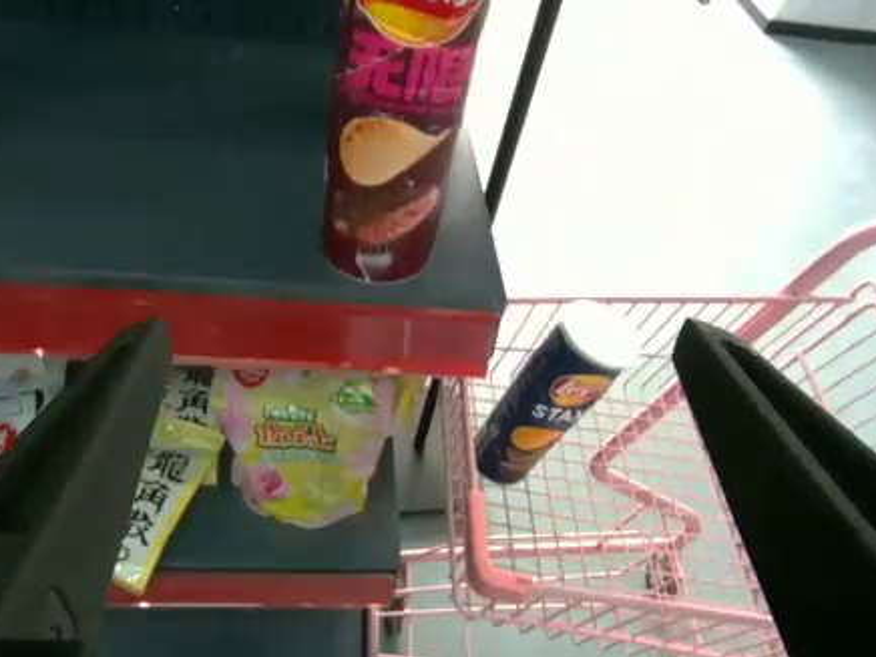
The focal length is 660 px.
Question: I'm curious how wide the lid is.
Answer: around 6.9 centimeters

